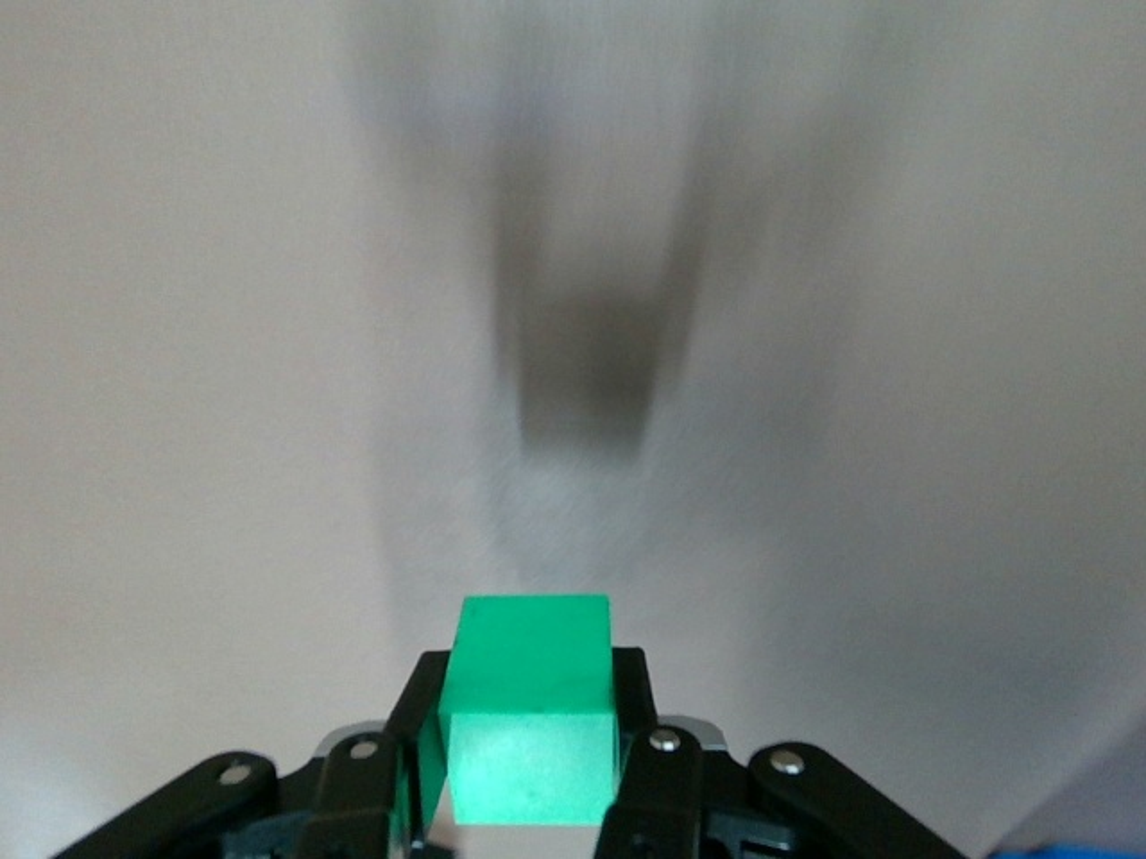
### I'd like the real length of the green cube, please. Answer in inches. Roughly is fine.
roughly 2 inches

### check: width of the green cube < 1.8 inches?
yes

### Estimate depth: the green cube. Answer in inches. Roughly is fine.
roughly 5 inches

